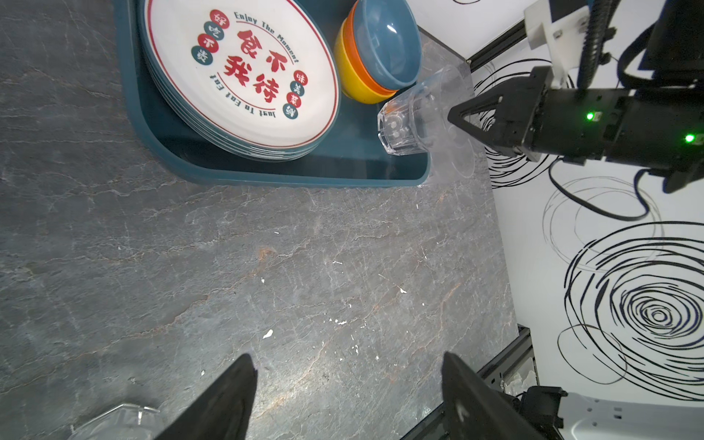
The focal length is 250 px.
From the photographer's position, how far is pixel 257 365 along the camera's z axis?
0.256 metres

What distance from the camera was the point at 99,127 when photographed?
0.211 metres

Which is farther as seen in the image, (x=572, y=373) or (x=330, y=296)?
(x=572, y=373)

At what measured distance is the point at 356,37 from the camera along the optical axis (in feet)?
0.981

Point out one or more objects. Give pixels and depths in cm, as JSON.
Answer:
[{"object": "orange bowl", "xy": [365, 76], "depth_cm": 31.9}]

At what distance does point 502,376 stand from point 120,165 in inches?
28.36

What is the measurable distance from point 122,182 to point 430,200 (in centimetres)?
45.1

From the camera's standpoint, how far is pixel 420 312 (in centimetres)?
42.0

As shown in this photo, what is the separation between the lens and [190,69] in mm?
233

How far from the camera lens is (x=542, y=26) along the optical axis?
24.1 cm

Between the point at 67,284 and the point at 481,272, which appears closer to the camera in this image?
the point at 67,284

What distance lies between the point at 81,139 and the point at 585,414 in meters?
0.645

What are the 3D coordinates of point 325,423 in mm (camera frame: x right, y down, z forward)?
(-28, 220, 291)

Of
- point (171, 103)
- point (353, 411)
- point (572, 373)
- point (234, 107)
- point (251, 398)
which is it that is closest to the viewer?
point (251, 398)

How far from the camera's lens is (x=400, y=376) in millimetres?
372

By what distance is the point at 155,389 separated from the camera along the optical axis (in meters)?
0.207

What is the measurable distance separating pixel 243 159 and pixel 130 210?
110 millimetres

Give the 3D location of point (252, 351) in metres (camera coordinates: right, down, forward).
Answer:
(-0.101, 0.124, 0.256)
